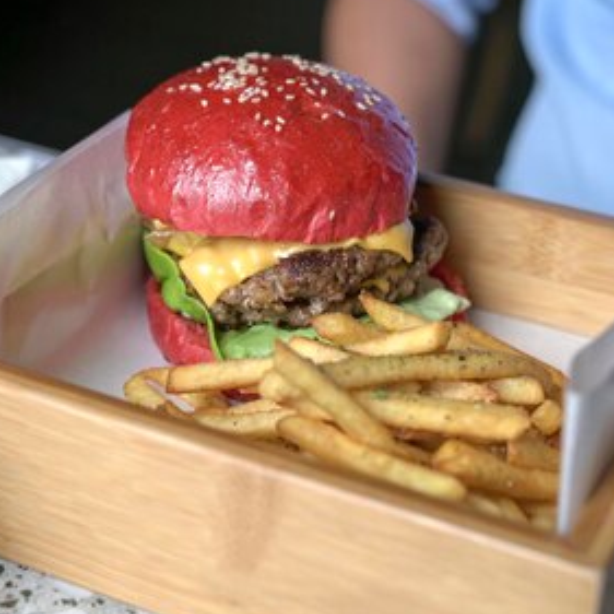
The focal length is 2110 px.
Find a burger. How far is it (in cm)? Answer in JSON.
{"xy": [274, 206], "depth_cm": 74.8}
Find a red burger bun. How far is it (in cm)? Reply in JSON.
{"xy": [269, 151], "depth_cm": 74.9}
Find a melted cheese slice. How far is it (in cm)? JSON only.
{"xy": [258, 254], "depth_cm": 76.4}
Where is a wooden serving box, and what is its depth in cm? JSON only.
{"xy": [335, 527], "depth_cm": 61.2}
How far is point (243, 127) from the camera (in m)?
0.758
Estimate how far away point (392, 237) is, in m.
0.768
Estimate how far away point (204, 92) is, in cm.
77.9
